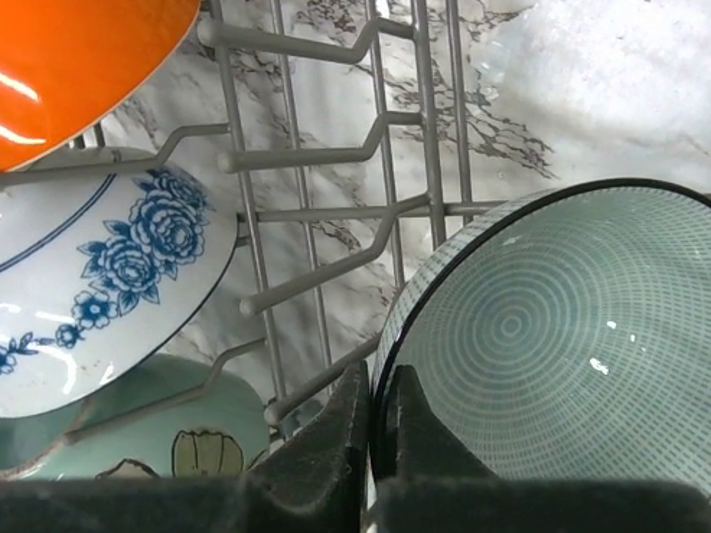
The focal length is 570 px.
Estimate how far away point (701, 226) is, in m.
0.141
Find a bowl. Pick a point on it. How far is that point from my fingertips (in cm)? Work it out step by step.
Where the fingertips would meet: pixel (389, 376), depth ≈ 14.9 cm
Bowl: pixel (75, 272), depth ≈ 17.3 cm
Forward = object depth - fingertip depth = 17.3 - 14.9 = 2.4 cm
Right of the fingertips ≈ -9.8 cm
Down from the fingertips ≈ -2.9 cm
Distance = √(forward² + right² + down²) = √(2.4² + (-9.8)² + (-2.9)²) = 10.5 cm
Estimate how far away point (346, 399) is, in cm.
11.3
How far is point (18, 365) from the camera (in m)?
0.175
